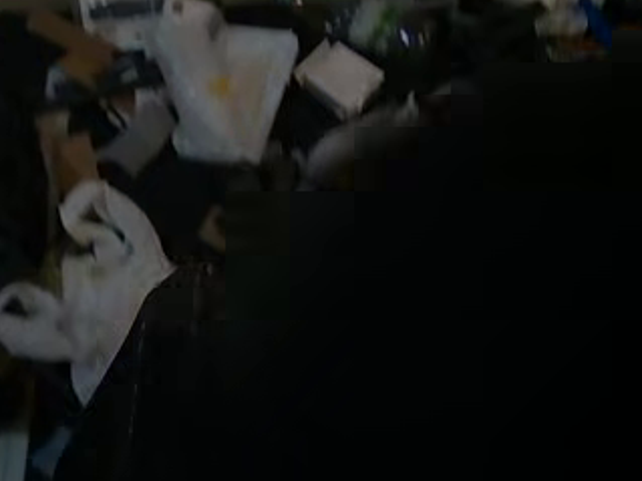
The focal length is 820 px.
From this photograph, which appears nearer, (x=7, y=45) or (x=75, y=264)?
(x=75, y=264)

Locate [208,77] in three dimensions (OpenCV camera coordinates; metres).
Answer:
(-0.111, -0.161, 0.800)

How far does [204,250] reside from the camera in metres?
0.79

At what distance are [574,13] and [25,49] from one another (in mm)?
594

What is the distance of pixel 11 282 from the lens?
716 millimetres

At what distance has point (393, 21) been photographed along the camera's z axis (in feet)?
2.81

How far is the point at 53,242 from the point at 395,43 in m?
0.40

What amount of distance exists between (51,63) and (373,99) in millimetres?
356

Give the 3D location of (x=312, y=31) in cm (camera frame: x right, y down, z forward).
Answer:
(-0.9, -22.7, 88.7)

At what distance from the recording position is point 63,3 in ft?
2.94

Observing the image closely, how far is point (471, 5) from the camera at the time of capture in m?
0.89

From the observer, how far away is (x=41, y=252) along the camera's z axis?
0.75 meters

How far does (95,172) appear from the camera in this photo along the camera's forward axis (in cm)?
82.0

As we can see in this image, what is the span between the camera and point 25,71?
2.865ft

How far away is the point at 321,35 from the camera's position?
885mm

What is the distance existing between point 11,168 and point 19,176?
0.46 inches

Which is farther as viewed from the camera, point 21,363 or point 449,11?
point 449,11

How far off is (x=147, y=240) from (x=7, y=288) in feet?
0.42

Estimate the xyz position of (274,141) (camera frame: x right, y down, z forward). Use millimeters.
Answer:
(-48, -100, 840)

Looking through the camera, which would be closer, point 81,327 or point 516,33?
point 81,327

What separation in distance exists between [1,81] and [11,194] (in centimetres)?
19.0
